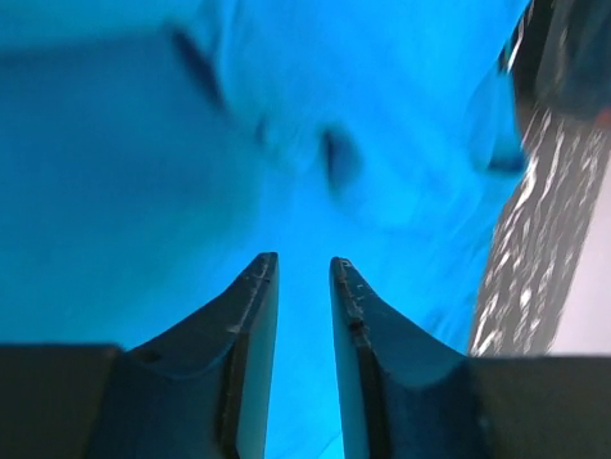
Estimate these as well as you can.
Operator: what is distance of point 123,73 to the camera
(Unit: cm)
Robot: 12.3cm
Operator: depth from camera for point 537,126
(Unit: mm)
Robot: 359mm
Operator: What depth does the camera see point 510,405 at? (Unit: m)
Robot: 0.033m
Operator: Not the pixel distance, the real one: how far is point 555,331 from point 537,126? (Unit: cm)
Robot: 34.3cm
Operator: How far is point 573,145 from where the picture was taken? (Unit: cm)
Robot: 43.9cm
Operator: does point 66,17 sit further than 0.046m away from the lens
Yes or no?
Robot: Yes
